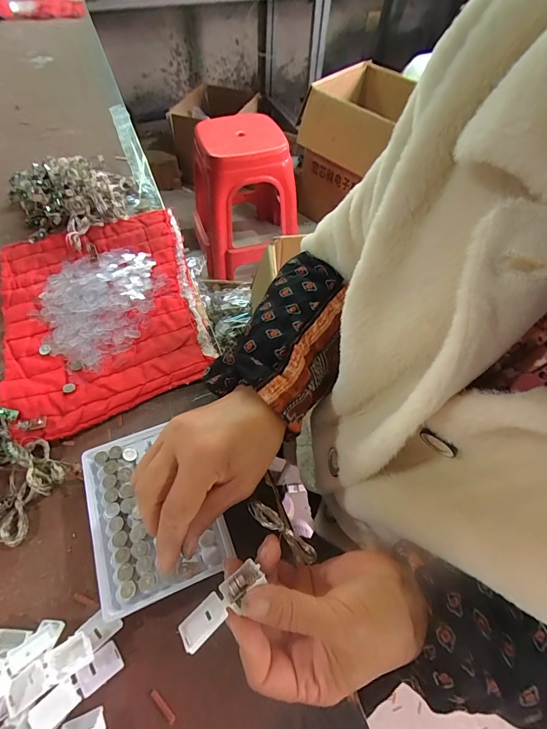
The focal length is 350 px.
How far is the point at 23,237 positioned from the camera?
0.487 metres

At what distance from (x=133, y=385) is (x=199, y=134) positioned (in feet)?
3.629

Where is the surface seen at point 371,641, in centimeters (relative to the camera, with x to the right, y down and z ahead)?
(5.7, 16.1, 20.6)

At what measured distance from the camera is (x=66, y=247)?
470 millimetres

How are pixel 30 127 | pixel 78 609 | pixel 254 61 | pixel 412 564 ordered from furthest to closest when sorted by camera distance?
pixel 254 61, pixel 30 127, pixel 78 609, pixel 412 564

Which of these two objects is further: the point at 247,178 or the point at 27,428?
the point at 247,178

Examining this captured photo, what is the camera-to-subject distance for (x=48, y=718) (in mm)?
223

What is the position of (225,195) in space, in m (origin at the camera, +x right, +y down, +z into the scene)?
(-0.161, -0.566, 1.185)

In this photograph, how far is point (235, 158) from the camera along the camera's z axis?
1104 millimetres

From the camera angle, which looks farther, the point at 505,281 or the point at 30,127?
the point at 30,127

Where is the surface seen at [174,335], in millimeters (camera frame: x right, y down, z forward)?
(-114, -33, 403)

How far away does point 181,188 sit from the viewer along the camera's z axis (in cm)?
179.7

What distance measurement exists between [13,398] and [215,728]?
0.322 meters

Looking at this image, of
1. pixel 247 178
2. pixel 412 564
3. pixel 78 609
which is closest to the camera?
pixel 412 564

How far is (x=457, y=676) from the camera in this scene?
0.657ft

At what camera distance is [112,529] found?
270mm

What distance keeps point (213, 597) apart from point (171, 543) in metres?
0.042

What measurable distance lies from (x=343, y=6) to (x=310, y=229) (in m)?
1.376

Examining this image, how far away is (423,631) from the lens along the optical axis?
0.705 ft

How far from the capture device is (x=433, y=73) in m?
0.197

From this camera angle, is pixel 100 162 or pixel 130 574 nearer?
pixel 130 574

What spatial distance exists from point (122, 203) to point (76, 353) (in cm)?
27.6

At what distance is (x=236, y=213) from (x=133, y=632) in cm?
161.8
